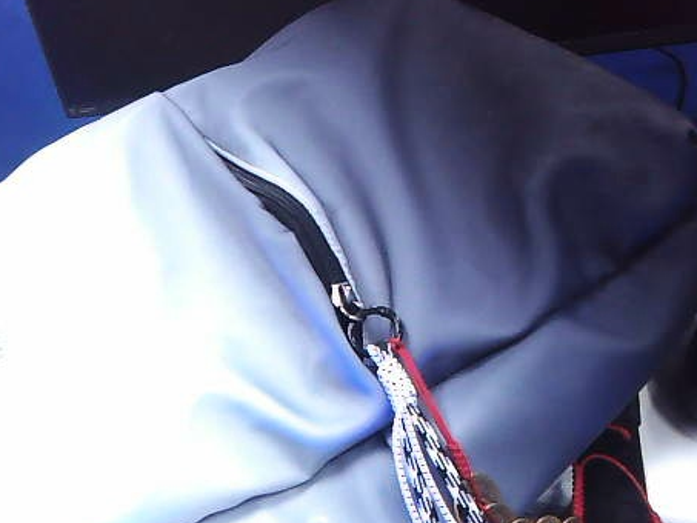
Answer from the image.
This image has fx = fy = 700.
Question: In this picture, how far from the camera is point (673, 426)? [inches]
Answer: 13

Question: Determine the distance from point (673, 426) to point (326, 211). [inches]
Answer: 7

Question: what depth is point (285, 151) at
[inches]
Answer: 14

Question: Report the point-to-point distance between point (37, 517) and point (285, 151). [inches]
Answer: 8

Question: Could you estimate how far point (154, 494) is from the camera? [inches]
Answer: 11

